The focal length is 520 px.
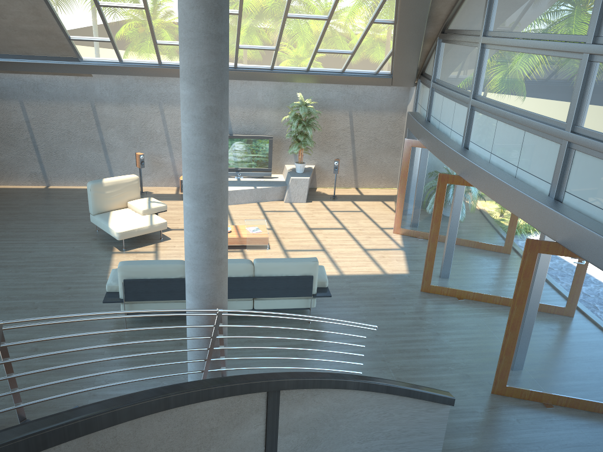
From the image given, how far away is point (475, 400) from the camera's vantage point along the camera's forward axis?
6009 millimetres

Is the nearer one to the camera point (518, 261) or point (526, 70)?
point (526, 70)

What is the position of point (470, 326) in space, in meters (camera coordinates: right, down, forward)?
(2.44, 1.45, 7.53)

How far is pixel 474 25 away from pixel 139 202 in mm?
6607

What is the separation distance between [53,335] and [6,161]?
23.1ft

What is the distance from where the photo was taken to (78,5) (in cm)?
843

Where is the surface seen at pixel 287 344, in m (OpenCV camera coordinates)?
(-0.19, 1.55, 6.84)

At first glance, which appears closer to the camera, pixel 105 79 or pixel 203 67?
pixel 203 67

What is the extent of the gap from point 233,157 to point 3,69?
5.02 meters

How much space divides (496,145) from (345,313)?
317 centimetres

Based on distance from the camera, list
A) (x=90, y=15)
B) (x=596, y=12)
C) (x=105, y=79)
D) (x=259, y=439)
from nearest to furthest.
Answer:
(x=259, y=439)
(x=596, y=12)
(x=90, y=15)
(x=105, y=79)

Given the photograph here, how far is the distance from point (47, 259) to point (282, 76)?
5.94 m

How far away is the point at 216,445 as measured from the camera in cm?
306

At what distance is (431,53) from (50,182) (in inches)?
359

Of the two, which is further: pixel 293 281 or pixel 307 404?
pixel 293 281

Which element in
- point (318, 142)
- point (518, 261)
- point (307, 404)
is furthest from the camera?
point (318, 142)

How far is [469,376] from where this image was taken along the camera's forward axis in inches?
253

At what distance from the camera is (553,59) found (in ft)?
19.3

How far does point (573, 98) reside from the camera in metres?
5.45

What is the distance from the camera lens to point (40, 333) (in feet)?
22.2

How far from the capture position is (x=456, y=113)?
8658 mm

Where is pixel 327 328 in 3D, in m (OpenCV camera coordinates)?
(0.36, 1.43, 7.26)

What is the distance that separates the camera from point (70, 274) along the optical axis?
8.32 metres
